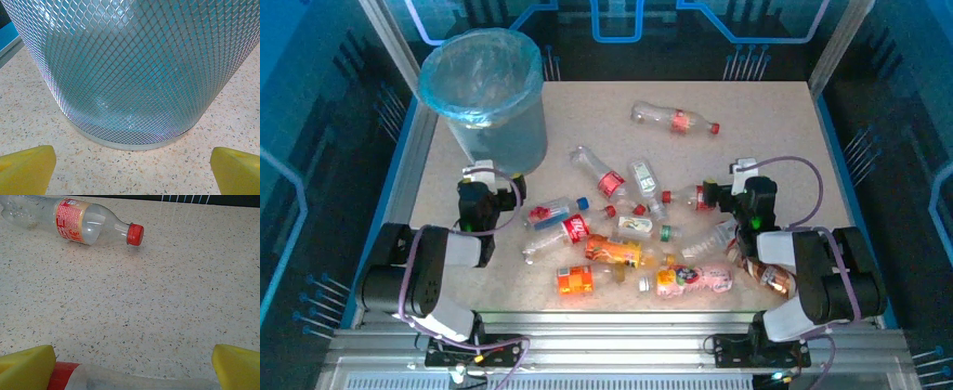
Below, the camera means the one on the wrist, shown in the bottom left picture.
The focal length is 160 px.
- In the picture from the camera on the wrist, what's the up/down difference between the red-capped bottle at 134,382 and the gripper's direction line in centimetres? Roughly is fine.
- 6 cm down
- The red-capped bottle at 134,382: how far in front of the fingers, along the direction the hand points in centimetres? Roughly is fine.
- 2 cm
